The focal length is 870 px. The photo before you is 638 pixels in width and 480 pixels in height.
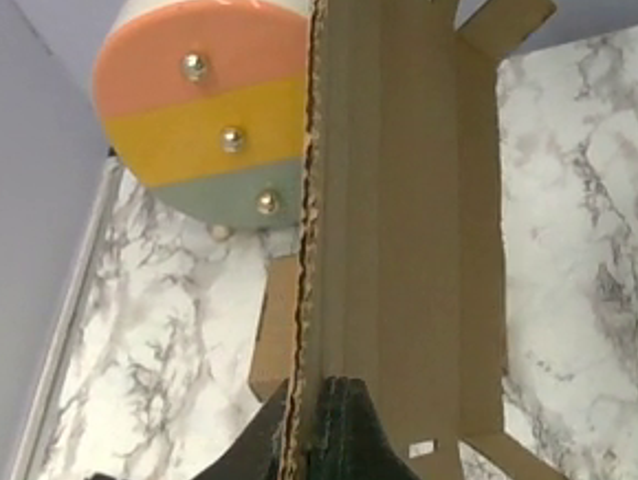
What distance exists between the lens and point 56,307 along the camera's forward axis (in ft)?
2.897

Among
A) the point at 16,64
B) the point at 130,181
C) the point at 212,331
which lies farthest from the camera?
the point at 130,181

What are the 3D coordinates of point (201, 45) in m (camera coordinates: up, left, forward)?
(0.149, 0.090, 0.680)

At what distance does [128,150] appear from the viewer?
30.26 inches

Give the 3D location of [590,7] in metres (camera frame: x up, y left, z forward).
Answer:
(0.242, -0.284, 0.902)

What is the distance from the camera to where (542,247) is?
0.712 m

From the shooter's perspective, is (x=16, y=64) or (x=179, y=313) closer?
(x=179, y=313)

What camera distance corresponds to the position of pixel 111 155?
104.5cm

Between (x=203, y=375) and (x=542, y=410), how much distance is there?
0.297m

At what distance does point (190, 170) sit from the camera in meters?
0.775

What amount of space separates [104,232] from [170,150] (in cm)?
21.9

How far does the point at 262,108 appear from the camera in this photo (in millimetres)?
714

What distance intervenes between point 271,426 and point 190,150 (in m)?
0.657

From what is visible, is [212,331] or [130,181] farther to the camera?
[130,181]

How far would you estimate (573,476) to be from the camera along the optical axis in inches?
22.44

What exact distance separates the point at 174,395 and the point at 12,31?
17.09 inches

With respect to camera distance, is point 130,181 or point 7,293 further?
point 130,181

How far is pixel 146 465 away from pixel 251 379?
0.388 feet

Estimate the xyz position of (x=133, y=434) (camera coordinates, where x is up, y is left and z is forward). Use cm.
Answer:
(-16.7, 15.9, 73.7)

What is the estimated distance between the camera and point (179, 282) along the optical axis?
84.5 cm

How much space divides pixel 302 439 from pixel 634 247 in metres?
0.623

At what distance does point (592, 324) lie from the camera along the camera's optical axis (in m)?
0.644

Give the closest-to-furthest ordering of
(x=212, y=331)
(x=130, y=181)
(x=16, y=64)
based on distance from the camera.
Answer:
(x=212, y=331) < (x=16, y=64) < (x=130, y=181)
